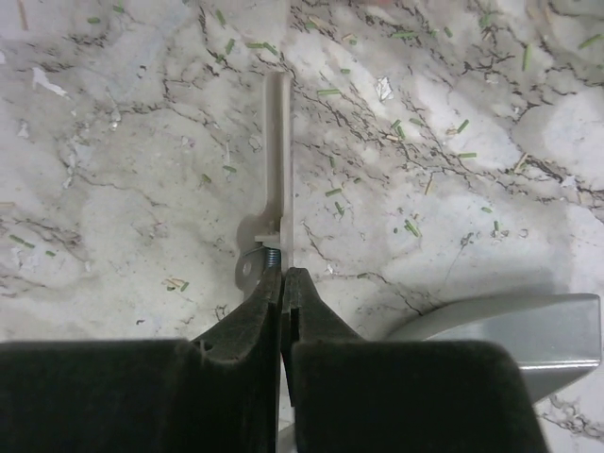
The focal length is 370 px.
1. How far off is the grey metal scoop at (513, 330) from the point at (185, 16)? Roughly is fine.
24cm
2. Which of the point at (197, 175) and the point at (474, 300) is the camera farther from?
the point at (474, 300)
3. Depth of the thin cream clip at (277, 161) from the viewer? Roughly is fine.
19cm
